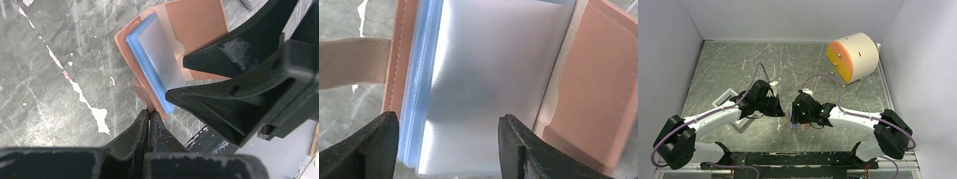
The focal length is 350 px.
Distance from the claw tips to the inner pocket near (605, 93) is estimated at 6.1 centimetres.
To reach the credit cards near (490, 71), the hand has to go right.
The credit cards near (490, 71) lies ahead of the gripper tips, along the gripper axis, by 1.7 centimetres.
